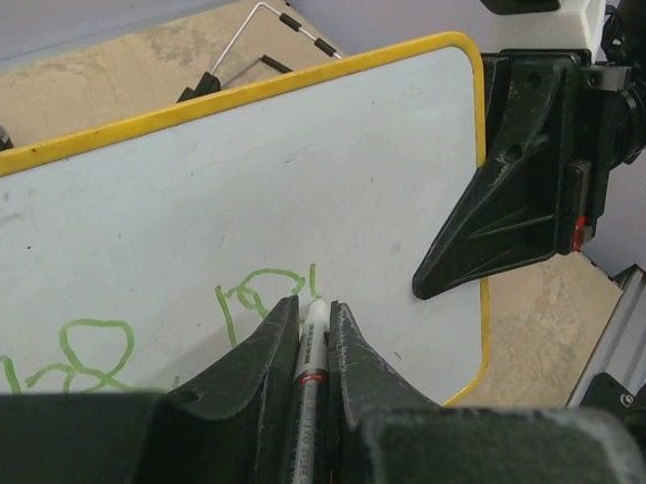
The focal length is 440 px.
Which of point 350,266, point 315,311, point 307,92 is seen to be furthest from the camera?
point 350,266

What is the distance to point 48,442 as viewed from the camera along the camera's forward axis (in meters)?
0.036

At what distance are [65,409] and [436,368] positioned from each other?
23.0 cm

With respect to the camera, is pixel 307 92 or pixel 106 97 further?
pixel 106 97

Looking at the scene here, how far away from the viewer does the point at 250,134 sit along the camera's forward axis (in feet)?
0.507

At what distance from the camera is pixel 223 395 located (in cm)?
7.5

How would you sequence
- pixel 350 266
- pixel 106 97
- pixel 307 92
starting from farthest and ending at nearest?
1. pixel 106 97
2. pixel 350 266
3. pixel 307 92

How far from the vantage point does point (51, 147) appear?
0.422ft

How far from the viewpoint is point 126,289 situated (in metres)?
0.150

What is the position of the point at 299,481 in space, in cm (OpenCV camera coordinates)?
(-0.4, 4.2, 7.9)

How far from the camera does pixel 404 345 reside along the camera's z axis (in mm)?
225

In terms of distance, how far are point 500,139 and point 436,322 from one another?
9.8 cm

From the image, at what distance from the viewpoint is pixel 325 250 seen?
0.184 meters

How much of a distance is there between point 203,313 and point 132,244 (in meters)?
0.036

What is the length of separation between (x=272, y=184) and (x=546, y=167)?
135 mm

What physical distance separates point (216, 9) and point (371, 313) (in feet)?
2.055

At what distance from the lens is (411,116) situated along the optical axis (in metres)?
0.185

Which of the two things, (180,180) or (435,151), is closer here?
(180,180)

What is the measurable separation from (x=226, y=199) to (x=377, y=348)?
106 millimetres

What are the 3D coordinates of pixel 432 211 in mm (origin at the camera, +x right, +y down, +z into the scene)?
(52, -14, 208)

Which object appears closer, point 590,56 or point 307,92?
point 307,92

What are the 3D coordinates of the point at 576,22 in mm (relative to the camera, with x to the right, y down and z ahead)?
(115, -100, 194)

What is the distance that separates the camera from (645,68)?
0.760 ft
